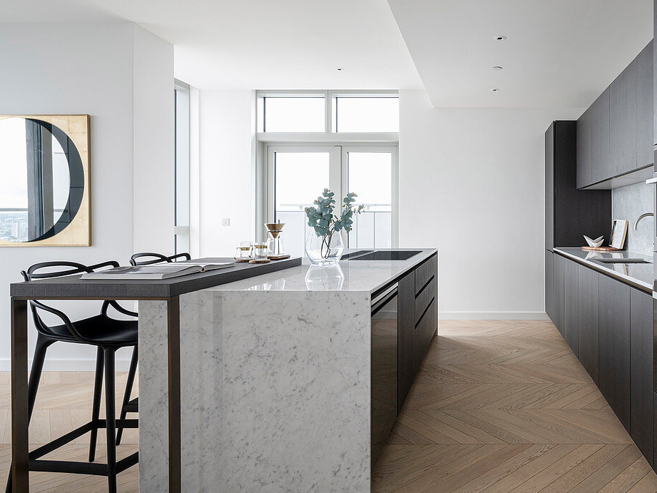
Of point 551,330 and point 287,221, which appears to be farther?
point 287,221

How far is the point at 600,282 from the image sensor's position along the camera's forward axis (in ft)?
11.0

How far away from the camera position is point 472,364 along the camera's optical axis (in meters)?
4.34

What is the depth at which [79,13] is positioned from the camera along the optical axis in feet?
14.1

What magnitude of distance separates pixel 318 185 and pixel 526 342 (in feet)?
10.5

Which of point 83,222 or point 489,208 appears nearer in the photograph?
point 83,222

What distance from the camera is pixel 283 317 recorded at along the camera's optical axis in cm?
205

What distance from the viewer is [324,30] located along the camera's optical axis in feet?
15.5

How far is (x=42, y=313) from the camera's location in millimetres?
4547

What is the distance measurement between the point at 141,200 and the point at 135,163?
29 cm

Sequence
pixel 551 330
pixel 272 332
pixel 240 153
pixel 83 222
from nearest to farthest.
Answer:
pixel 272 332 → pixel 83 222 → pixel 551 330 → pixel 240 153

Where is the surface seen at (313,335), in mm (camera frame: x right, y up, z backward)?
(-54, -321, -2046)

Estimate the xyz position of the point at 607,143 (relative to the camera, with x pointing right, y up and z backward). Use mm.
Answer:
(2089, 774, -4253)

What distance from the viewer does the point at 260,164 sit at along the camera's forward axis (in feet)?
23.3

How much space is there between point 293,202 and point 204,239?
118cm

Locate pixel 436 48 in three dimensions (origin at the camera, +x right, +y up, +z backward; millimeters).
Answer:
(836, 1537, -4439)

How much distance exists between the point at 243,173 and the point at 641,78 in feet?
14.9

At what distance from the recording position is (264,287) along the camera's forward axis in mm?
2170

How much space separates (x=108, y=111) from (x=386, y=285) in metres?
3.04

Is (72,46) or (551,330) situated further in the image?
(551,330)

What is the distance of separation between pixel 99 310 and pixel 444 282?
12.7 feet

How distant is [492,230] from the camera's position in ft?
21.8

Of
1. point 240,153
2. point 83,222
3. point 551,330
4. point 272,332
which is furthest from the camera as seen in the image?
point 240,153
